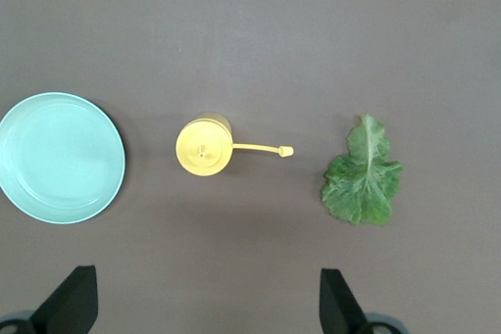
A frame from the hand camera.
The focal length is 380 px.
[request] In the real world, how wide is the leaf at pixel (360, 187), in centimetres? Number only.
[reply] 10.6
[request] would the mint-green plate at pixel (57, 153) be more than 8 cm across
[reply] yes
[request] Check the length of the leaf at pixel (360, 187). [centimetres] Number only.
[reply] 15.7
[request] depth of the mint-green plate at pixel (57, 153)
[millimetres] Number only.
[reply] 578
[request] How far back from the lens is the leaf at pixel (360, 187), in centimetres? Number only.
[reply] 56.9
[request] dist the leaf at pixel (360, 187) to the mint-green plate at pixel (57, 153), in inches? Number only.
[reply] 18.2
